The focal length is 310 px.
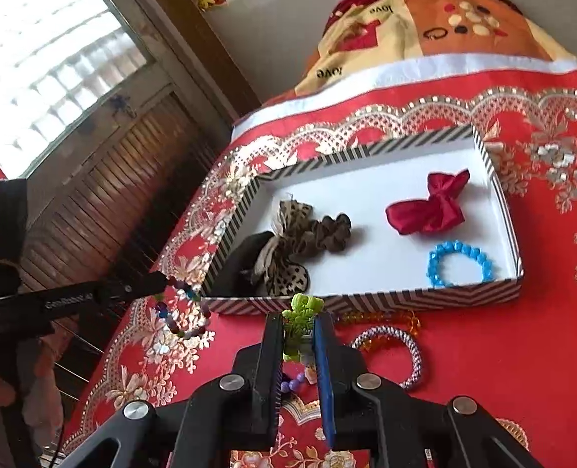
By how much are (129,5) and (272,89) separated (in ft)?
1.730

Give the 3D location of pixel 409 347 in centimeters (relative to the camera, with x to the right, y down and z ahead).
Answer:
(9.4, 8.8, 21.7)

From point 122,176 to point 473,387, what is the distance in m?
0.719

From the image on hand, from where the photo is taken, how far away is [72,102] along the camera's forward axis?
1.674 ft

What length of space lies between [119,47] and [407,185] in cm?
74.5

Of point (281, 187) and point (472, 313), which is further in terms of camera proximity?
point (281, 187)

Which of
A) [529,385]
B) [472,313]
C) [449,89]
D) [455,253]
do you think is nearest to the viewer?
[529,385]

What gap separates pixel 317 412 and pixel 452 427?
203mm

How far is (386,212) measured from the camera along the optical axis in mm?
314

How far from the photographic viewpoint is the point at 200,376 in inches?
12.25

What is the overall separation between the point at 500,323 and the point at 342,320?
141 mm

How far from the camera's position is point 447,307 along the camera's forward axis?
0.753 ft

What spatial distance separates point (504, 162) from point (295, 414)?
0.356 meters

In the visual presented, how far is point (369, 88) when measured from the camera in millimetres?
465

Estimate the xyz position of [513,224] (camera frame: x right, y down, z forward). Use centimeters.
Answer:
(22.1, -1.1, 24.7)

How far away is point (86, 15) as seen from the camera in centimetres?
50.2

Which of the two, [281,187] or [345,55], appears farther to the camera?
[345,55]

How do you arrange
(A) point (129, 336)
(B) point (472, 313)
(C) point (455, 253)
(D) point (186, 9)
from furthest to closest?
(D) point (186, 9) > (A) point (129, 336) > (C) point (455, 253) > (B) point (472, 313)

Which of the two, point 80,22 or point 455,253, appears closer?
point 455,253

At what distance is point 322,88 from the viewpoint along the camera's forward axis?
0.537 metres

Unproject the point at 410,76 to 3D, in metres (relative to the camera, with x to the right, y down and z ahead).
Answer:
(0.194, -0.254, 0.426)

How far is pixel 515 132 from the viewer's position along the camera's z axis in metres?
0.314

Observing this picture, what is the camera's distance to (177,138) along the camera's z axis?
0.753 metres
